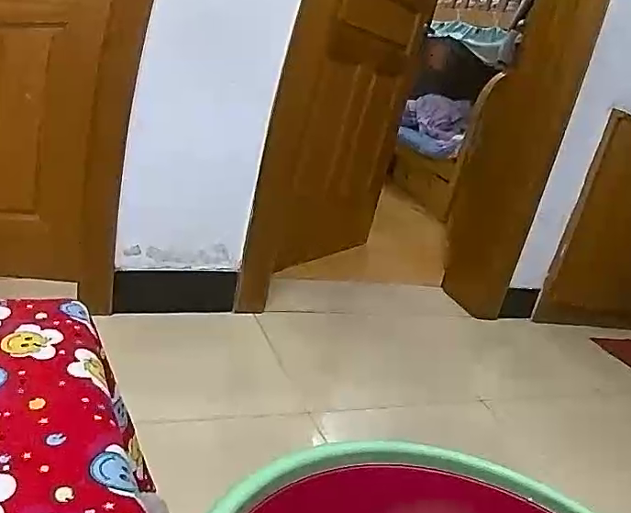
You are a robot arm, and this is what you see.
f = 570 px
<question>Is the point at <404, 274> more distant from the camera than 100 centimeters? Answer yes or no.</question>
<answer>Yes.</answer>
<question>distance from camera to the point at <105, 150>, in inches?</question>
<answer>From the lens, the point at <105, 150> is about 52.5 inches away.</answer>
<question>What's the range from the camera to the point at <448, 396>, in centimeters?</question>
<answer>From the lens, the point at <448, 396> is about 142.2 centimeters away.</answer>
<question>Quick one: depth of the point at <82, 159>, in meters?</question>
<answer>Looking through the camera, the point at <82, 159> is about 1.487 meters away.</answer>
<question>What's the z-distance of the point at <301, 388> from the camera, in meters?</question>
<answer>From the viewpoint of this photo, the point at <301, 388> is 1.331 meters away.</answer>
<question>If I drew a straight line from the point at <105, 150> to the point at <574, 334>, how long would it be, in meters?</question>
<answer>The 3D distance between the point at <105, 150> and the point at <574, 334> comes to 1.803 meters.</answer>
